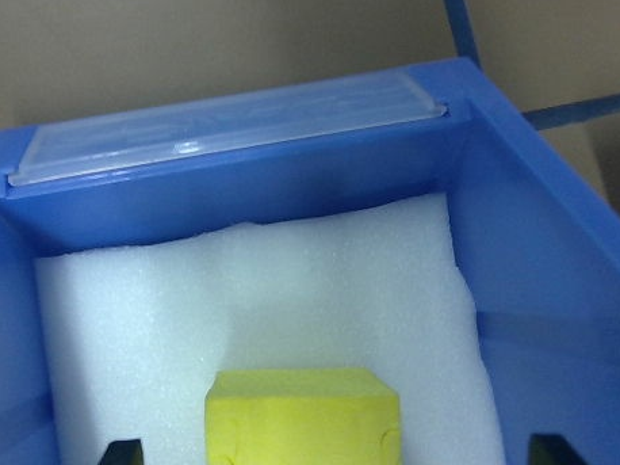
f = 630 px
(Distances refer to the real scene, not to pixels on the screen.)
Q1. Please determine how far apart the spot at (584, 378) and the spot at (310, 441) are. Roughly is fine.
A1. 8 centimetres.

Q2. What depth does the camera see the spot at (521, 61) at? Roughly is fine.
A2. 31 centimetres.

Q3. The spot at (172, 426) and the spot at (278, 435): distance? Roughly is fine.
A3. 7 centimetres.

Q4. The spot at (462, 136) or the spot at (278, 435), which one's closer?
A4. The spot at (278, 435).

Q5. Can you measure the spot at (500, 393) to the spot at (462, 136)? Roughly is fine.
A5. 10 centimetres.

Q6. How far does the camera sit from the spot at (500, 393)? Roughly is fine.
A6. 25 centimetres.

